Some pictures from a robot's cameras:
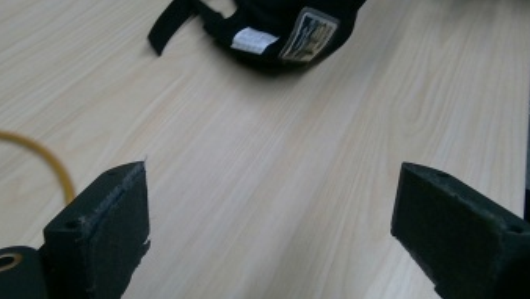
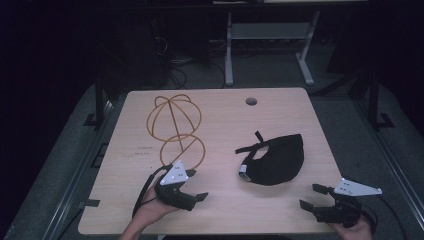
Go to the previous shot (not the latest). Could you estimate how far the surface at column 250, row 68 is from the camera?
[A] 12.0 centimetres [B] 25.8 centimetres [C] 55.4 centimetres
B
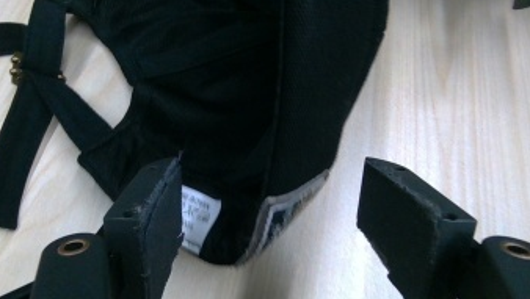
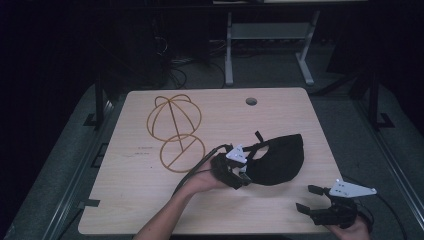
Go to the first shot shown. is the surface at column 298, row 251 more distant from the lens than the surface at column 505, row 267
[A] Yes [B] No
A
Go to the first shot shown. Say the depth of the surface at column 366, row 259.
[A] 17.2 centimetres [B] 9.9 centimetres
A
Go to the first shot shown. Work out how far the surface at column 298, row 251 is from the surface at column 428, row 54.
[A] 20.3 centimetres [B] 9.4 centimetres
A
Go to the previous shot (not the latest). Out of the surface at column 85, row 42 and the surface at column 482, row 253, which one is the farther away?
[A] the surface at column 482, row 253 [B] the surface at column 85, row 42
B
